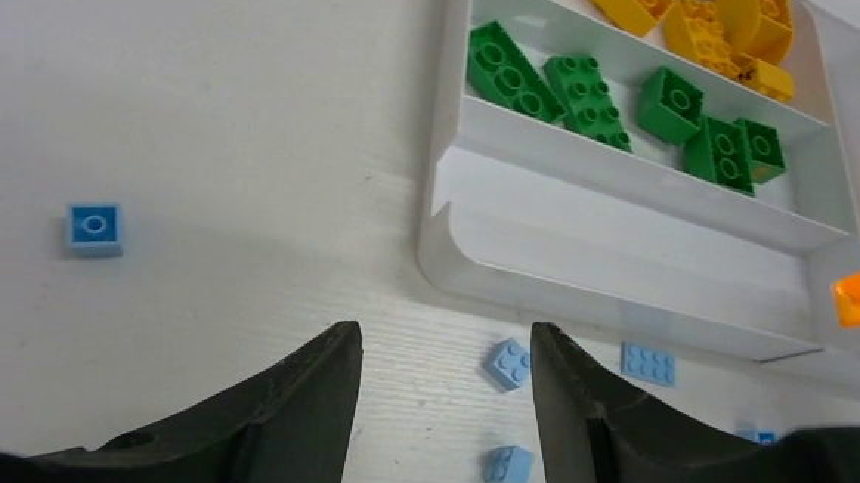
Input: Which direction, right or left, gets the blue cube at column 93, row 237 over to the light blue brick at column 507, row 362?
Output: right
Input: left or right: which way does the small blue brick at column 507, row 473 go to reach the blue cube at column 93, row 237?
Output: left
Input: Assuming the blue cube at column 93, row 237 stays put, should the small blue brick at column 507, row 473 be carried down or up in the picture to reach it?
Output: up
